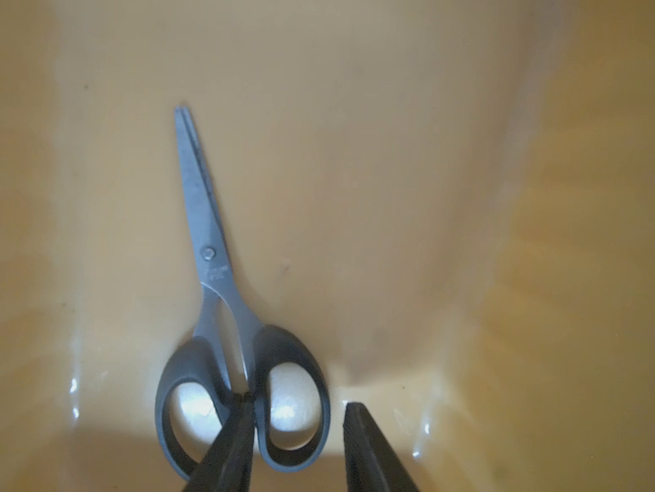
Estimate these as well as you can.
Q1. Forward gap along the gripper's axis between gripper tips and the scissors, in mm?
A1. 15

Q2. How much should the hand move in the plane perpendicular to the gripper's axis to point right at the scissors, in mm? Positive means right and up.
A2. -11, +15

